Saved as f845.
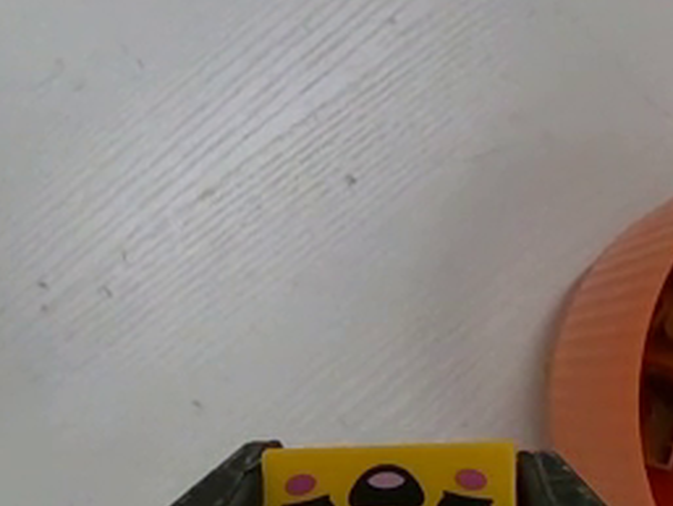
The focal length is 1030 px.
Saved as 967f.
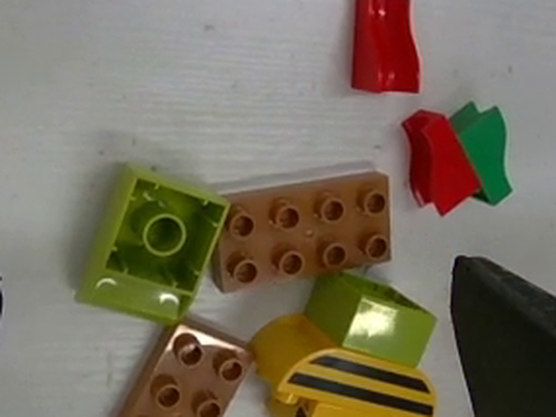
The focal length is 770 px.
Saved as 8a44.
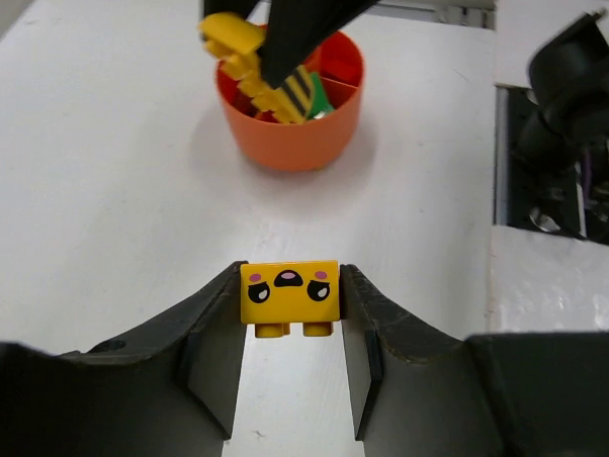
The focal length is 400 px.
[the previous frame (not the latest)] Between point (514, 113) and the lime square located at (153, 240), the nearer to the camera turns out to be the lime square located at (153, 240).
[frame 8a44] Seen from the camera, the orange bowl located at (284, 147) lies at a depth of 15.2 inches.
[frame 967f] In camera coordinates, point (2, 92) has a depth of 8.8 inches.
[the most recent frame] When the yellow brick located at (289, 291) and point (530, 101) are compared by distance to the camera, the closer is the yellow brick located at (289, 291).
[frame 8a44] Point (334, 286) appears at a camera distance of 5.0 inches.
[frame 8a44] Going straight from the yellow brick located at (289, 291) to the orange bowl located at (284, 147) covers 10.9 inches.
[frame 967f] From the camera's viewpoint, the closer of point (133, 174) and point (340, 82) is point (133, 174).
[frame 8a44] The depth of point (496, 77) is 19.6 inches.
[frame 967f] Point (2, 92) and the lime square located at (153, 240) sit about 2.5 inches from each other.
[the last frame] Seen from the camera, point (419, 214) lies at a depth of 16.5 inches.
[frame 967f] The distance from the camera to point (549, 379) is 4.1 inches.
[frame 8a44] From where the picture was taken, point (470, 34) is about 21.3 inches away.
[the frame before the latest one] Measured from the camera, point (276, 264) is 10.1 inches away.
